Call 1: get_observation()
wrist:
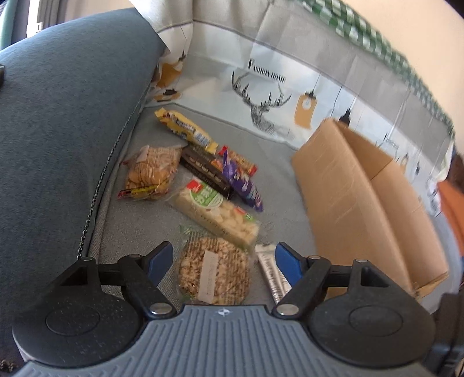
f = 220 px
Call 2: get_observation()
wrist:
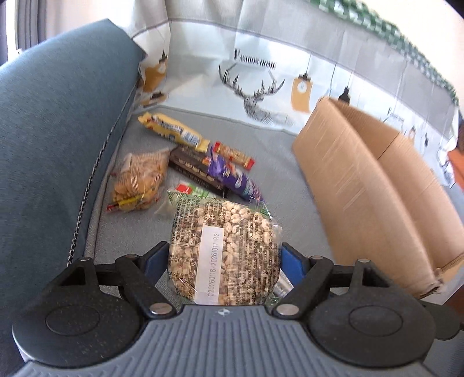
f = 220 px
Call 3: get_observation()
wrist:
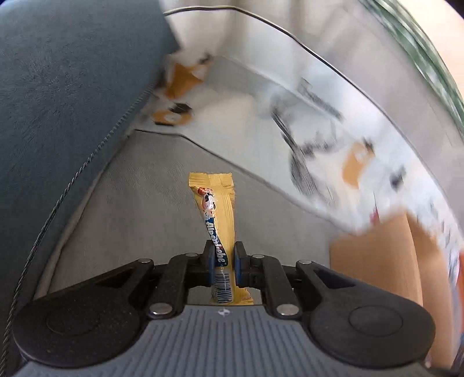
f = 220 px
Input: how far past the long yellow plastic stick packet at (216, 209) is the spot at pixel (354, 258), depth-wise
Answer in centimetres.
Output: By about 11.0 cm.
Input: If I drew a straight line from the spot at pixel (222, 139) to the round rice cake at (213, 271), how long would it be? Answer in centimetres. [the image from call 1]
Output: 25.6 cm
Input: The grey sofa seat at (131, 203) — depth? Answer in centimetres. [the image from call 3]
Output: Roughly 19.8 cm from the viewpoint.
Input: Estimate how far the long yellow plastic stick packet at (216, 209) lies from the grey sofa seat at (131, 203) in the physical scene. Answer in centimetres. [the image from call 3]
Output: I get 10.9 cm.
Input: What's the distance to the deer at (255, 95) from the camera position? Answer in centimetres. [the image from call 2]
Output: Estimated at 52.2 cm.
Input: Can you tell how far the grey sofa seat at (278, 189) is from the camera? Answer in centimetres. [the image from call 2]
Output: The camera is 33.2 cm from the grey sofa seat at (278, 189).
